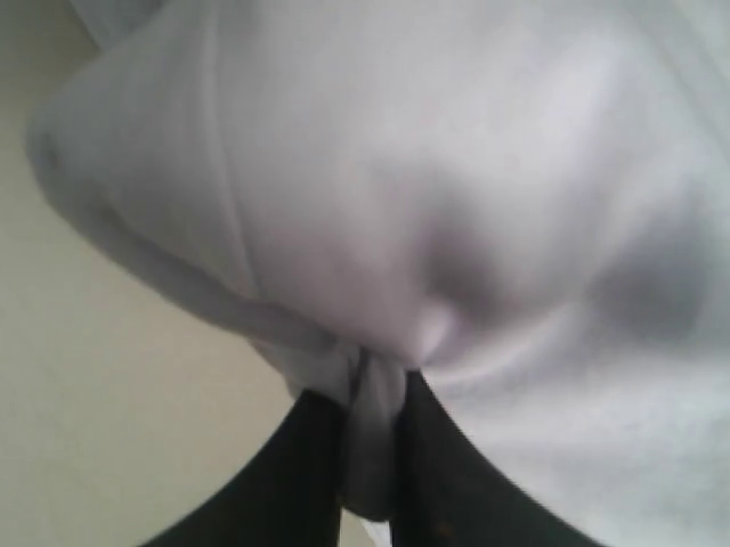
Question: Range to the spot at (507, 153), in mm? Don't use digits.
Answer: One hundred forty-six millimetres

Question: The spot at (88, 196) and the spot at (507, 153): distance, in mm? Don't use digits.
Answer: One hundred four millimetres

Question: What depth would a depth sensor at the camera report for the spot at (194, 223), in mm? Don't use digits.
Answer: One hundred thirty-six millimetres

